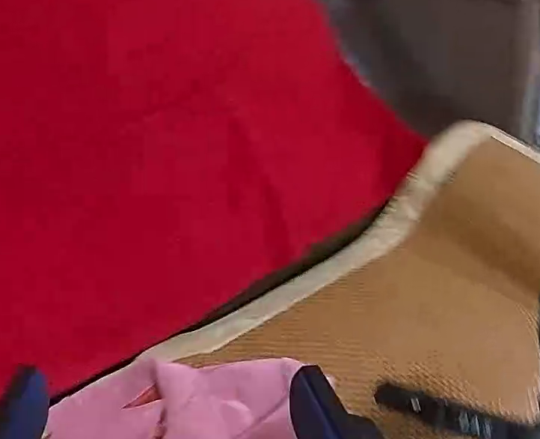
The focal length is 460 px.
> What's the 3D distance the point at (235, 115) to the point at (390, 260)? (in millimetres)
323
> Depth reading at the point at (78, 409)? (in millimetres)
433
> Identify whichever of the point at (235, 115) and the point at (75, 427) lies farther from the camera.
point at (235, 115)
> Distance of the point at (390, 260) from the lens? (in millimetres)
705
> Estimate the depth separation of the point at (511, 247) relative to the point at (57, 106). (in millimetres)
108
